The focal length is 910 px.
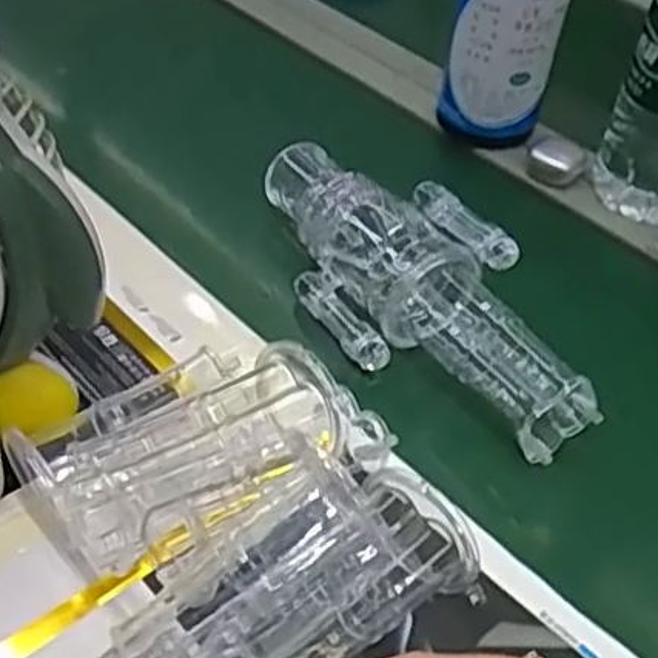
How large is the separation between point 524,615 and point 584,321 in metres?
0.339

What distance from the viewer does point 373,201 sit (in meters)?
0.637

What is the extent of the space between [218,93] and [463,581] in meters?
0.889

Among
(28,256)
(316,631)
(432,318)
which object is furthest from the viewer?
(432,318)

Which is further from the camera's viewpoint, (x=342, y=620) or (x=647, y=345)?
(x=647, y=345)

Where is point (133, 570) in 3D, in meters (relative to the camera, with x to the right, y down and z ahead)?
(-0.100, 0.123, 0.456)

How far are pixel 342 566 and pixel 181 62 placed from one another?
2.914ft

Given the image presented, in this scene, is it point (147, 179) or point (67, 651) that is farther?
point (147, 179)

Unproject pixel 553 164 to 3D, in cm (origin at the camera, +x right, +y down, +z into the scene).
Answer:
(18.3, -13.5, 75.8)

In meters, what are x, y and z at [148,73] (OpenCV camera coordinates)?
(-0.234, -0.330, 1.173)

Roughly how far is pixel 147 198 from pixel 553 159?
729mm

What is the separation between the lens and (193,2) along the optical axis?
1.103m

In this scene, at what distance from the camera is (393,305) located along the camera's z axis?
0.609 m

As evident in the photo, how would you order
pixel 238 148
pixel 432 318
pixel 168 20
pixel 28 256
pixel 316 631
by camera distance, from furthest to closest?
1. pixel 238 148
2. pixel 168 20
3. pixel 432 318
4. pixel 28 256
5. pixel 316 631

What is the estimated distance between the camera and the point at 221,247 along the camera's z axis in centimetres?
137.2

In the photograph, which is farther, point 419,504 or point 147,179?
point 147,179

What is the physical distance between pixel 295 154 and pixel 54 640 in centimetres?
39.7

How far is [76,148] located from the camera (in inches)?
50.33

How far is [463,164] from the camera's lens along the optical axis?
0.826m

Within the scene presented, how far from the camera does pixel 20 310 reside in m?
0.489

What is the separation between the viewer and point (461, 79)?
0.776 meters

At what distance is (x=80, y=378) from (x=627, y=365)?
0.442m

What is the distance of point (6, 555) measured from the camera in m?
0.473
